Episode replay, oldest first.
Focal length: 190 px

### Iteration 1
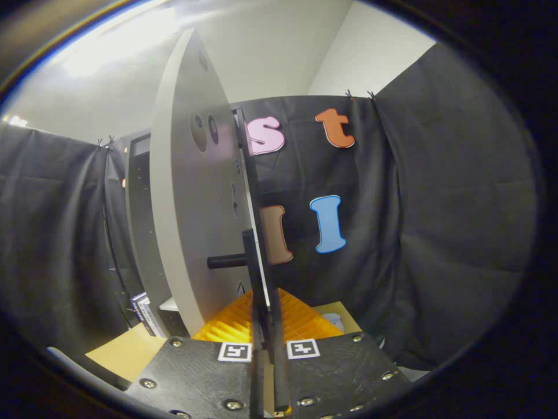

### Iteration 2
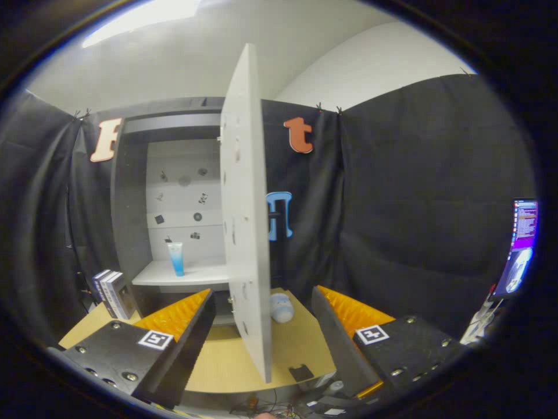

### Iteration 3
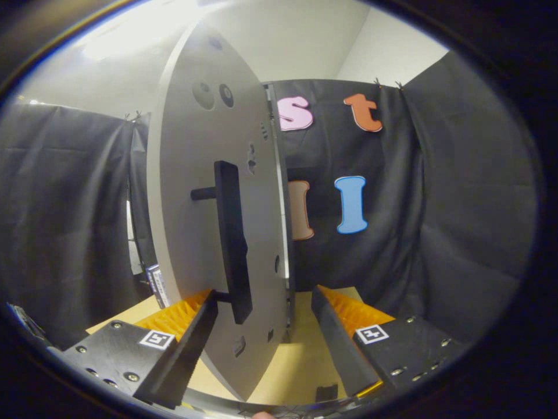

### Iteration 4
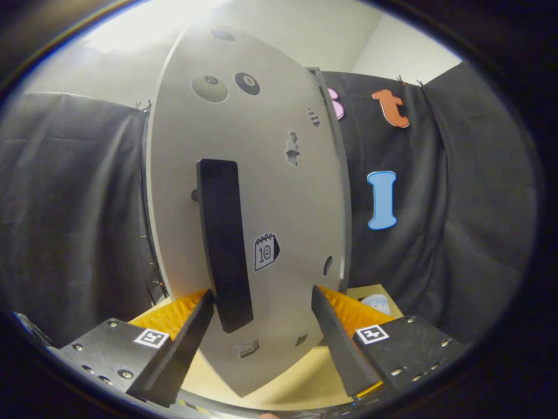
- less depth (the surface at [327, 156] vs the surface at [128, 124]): The surface at [327, 156]
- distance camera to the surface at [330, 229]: 31.7 centimeters
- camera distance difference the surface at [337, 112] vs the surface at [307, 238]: 46.4 centimeters
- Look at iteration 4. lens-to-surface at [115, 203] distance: 70.3 centimeters
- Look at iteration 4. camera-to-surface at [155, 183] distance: 11.0 centimeters
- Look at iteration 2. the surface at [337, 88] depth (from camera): 119.6 centimeters
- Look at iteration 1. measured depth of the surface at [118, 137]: 80.8 centimeters
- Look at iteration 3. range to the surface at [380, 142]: 77.9 centimeters
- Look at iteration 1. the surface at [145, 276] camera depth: 40.2 centimeters
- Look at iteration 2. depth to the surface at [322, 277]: 111.7 centimeters
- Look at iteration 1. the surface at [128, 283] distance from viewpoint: 75.6 centimeters
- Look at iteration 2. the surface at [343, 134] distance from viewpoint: 110.3 centimeters
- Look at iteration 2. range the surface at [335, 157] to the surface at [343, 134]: 20.9 centimeters
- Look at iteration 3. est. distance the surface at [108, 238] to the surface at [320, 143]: 124.6 centimeters
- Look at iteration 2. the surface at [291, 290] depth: 104.4 centimeters
